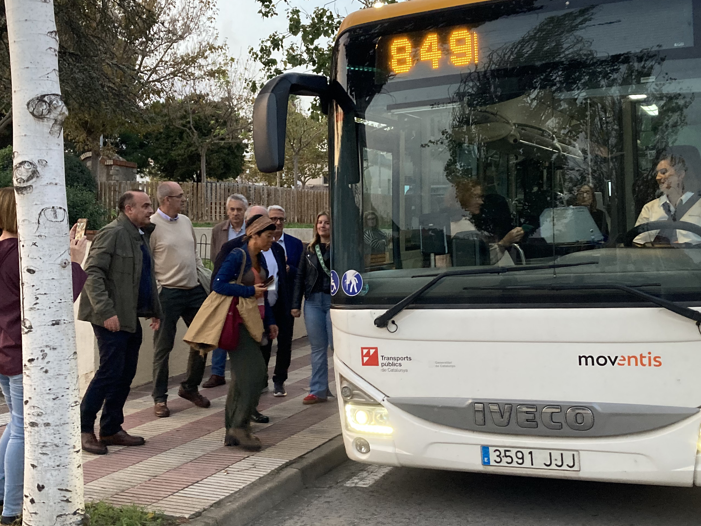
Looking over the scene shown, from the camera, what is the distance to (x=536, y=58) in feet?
16.4

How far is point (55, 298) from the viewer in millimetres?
4414

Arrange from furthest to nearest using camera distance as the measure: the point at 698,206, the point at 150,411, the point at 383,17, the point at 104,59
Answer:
the point at 104,59 > the point at 150,411 > the point at 383,17 > the point at 698,206

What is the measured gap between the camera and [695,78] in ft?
15.4

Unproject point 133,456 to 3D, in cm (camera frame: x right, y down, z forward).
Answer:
(-152, 136, 652)

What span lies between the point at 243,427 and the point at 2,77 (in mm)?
11664

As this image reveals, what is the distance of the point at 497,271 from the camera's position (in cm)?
494

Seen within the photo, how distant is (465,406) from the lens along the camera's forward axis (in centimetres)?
503

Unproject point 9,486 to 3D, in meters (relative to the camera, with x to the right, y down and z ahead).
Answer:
(-1.76, 1.15, 4.80)

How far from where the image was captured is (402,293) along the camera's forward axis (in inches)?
203

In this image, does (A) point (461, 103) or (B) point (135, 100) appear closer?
(A) point (461, 103)

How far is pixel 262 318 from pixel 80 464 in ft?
8.34

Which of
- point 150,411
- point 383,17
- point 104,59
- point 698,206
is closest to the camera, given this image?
point 698,206

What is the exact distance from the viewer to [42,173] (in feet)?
14.4

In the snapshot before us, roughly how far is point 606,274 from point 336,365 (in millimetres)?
1785

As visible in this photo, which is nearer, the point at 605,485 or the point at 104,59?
the point at 605,485

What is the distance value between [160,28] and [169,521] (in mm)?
27409

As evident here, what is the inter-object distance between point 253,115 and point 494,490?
2.76 meters

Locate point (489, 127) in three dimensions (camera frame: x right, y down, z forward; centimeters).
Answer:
(78, -76, 512)

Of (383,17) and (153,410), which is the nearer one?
(383,17)

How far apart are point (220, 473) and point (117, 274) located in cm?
164

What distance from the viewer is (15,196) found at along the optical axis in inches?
179

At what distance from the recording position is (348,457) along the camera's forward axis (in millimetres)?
6609
